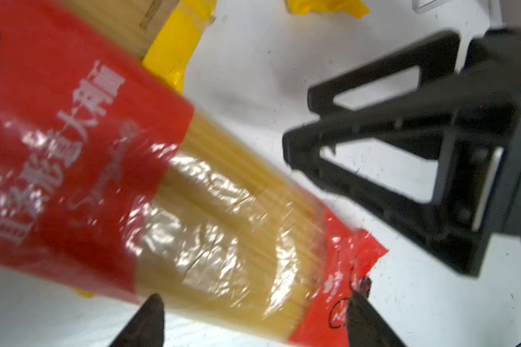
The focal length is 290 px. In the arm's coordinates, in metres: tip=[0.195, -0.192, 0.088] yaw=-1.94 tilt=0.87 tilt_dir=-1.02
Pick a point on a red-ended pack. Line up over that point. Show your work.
Red-ended pack: pixel (25, 155)
Where the gripper would land: (197, 280)
Gap right in the image ≈ -0.064 m
Gap up in the image ≈ 0.046 m
Image right, in the arm's axes = (cos(yaw), sin(yaw)) = (cos(-1.94), sin(-1.94)) = (-0.361, -0.933)
Image up, in the arm's axes = (-sin(yaw), cos(yaw)) = (0.933, -0.361)
Move = gap right · image right + gap up · image up = -0.064 · (-0.361, -0.933) + 0.046 · (0.933, -0.361) = (0.066, 0.043) m
Goal = tip + move = (0.195, -0.192) + (0.066, 0.043) = (0.261, -0.149) m
Length of the move = √(0.066² + 0.043²) = 0.079 m
Lined up before moving (within 0.02 m)? 0.079 ≥ 0.02, so no
